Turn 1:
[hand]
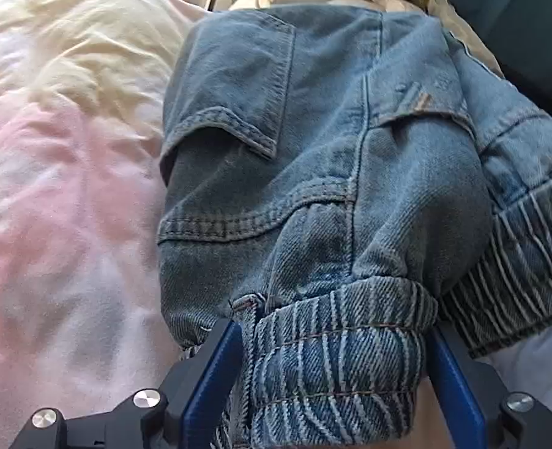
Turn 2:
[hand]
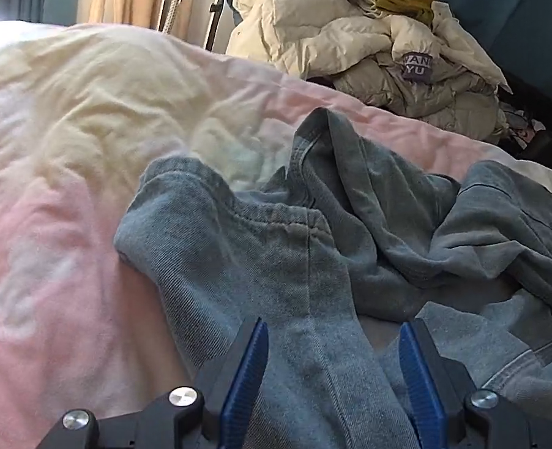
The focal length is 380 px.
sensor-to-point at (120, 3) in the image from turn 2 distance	96.5 centimetres.
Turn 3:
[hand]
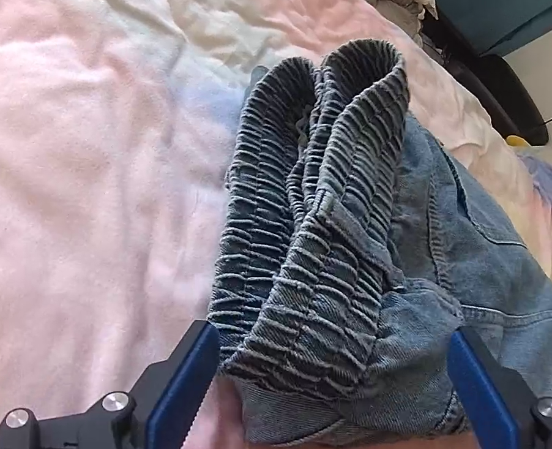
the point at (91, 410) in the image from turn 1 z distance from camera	15.0 centimetres.
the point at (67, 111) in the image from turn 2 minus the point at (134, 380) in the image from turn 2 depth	11.1 centimetres.
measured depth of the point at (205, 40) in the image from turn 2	110.8 centimetres.
